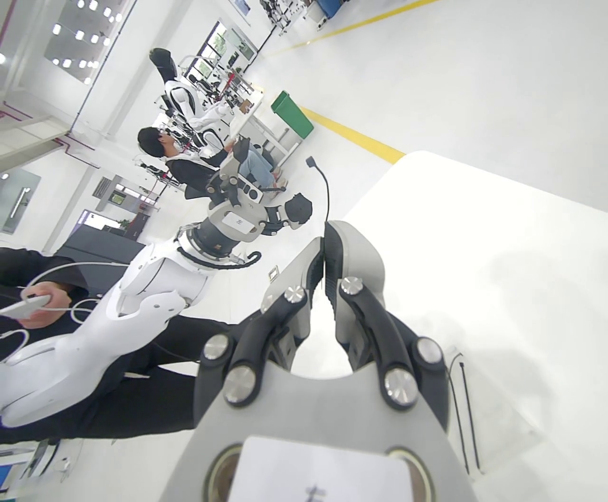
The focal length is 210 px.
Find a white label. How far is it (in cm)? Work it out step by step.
Position in the image: (275, 469)
Edges: (237, 469), (408, 469)
Size in the image = 408 - 237 = 171 px
Real size ≈ 3.5 cm
Distance = focal length · real size / size in the image = 210 · 3.5 / 171 = 4.3 cm
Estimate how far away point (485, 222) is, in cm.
32.3
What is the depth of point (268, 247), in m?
2.05
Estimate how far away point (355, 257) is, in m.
0.10
